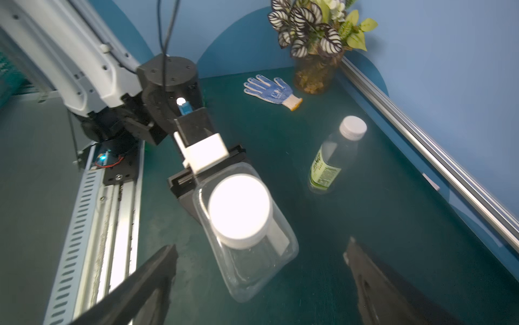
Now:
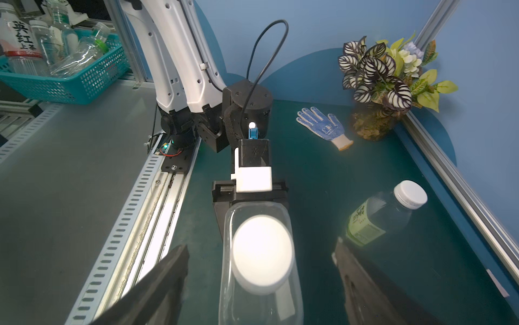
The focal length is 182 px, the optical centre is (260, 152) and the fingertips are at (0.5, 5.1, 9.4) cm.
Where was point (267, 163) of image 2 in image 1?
[212, 130]
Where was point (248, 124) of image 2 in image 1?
[176, 101]
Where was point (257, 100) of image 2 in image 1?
[178, 74]
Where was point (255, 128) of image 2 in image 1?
[186, 103]
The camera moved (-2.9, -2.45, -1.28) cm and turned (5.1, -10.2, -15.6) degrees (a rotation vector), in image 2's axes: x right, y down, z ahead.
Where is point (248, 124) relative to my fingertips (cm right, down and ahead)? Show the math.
In image 1: (176, 101)
Lens distortion: small, but non-square pixels can throw off triangulation
Estimated depth ≈ 26.4 cm
Right of the camera ≈ -1.7 cm
Down from the camera ≈ -3.8 cm
From the fingertips = (right, down, depth) − fingertips = (-1.7, -3.8, 26.4) − (0.5, 5.1, 9.4) = (-2.2, -8.9, 17.0) cm
If I closed now, would that point be between the fingertips? no
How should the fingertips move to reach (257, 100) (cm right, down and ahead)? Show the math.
In image 1: (178, 74)
Lens distortion: small, but non-square pixels can throw off triangulation
Estimated depth ≈ 26.9 cm
Right of the camera ≈ -0.4 cm
Down from the camera ≈ -7.1 cm
From the fingertips = (right, down, depth) − fingertips = (-0.4, -7.1, 26.9) − (0.5, 5.1, 9.4) = (-0.9, -12.2, 17.5) cm
If I closed now, would that point be between the fingertips? no
